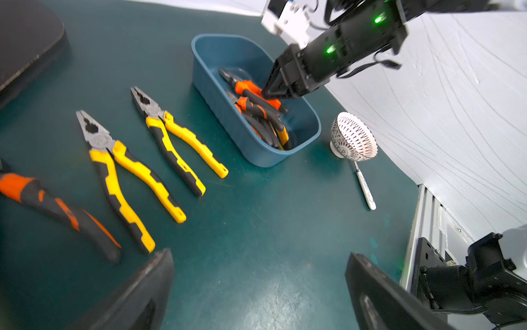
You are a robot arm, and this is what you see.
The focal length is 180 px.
Would a leftward sideways sweep of the gripper, in the camera's view, be the direction that could clip the pliers seen at column 108, row 149?
Answer:
yes
In standard image coordinates, is the x value of the pliers seen at column 108, row 149 greater than half the image width?
Answer:
no
